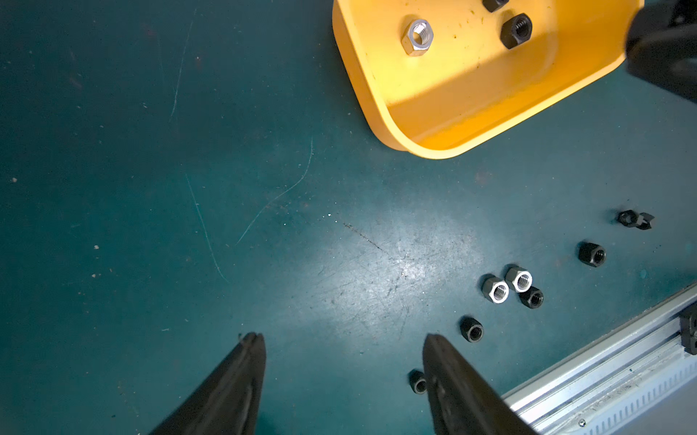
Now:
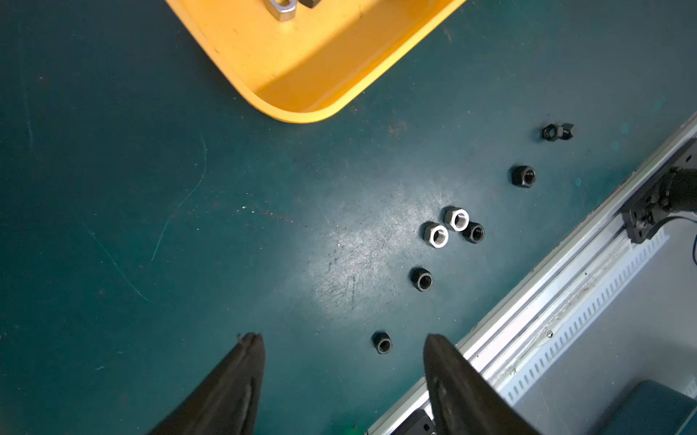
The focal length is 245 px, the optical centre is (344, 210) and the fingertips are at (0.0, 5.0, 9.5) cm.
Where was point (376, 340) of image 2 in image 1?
[413, 378]
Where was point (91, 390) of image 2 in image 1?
[152, 348]
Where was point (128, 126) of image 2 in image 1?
[254, 116]
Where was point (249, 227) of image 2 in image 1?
[329, 235]
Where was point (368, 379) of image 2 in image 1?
[396, 415]
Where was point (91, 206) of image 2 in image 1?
[203, 179]
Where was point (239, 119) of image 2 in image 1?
[347, 133]
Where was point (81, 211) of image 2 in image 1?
[194, 181]
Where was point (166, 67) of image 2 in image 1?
[300, 72]
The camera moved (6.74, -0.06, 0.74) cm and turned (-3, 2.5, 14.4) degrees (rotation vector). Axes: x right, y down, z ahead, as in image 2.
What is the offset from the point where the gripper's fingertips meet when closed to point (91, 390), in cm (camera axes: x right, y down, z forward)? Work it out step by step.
Match in image 1: (152, 348)
Lens distortion: small
Without the rotation = (152, 348) rotated by (3, -2.5, -14.4) degrees = (180, 380)
Disparity in x = 180 - 91 = 89 px
Pixels from centre = 180 - 344 = -164 px
Depth = (focal length × move right - pixels from centre × move ahead) / disparity = (245 × 6.74 - (-164) × 0.74) / 89 = (1651.3 - (-121.36)) / 89 = 1772.66 / 89 = 19.9 cm
Right of the camera ≈ -20.7 cm
Down from the camera ≈ 13.9 cm
Offset = (right, down, depth) - fingertips = (-20.7, 13.9, 19.9) - (0.0, 5.0, 9.5) = (-20.7, 8.9, 10.4) cm
Would the fingertips close on that exact spot? no
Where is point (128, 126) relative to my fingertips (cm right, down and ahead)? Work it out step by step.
Match in image 1: (254, 116)
Lens distortion: small
Without the rotation = (254, 116) rotated by (3, -2.5, -14.4) degrees = (217, 127)
Disparity in x = 217 - 128 = 89 px
Pixels from centre = 217 - 344 = -127 px
Depth = (focal length × move right - pixels from centre × move ahead) / disparity = (245 × 6.74 - (-127) × 0.74) / 89 = (1651.3 - (-93.98)) / 89 = 1745.28 / 89 = 19.6 cm
Right of the camera ≈ -17.4 cm
Down from the camera ≈ -6.3 cm
Offset = (right, down, depth) - fingertips = (-17.4, -6.3, 19.6) - (0.0, 5.0, 9.5) = (-17.4, -11.3, 10.1) cm
Would the fingertips close on that exact spot? no
